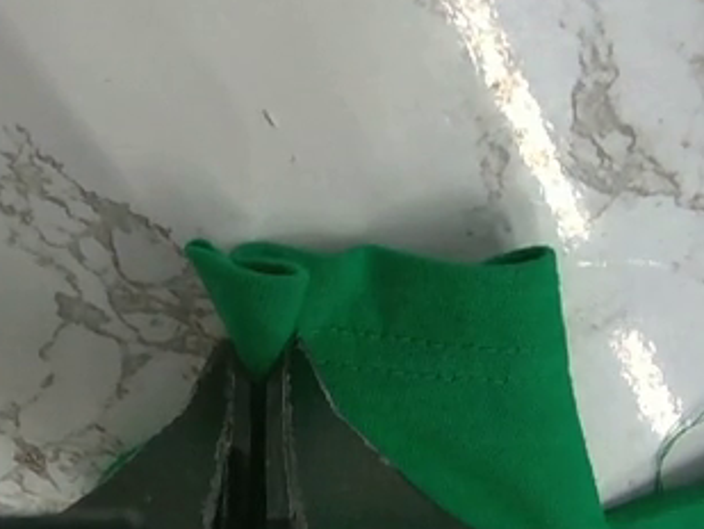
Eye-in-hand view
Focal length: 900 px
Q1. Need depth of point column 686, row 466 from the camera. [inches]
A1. Maybe 7.5 inches.

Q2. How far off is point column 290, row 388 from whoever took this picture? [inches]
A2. Point column 290, row 388 sits about 4.5 inches away.

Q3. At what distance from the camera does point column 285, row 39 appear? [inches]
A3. Estimated at 5.0 inches.

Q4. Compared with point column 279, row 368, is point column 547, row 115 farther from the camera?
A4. Yes

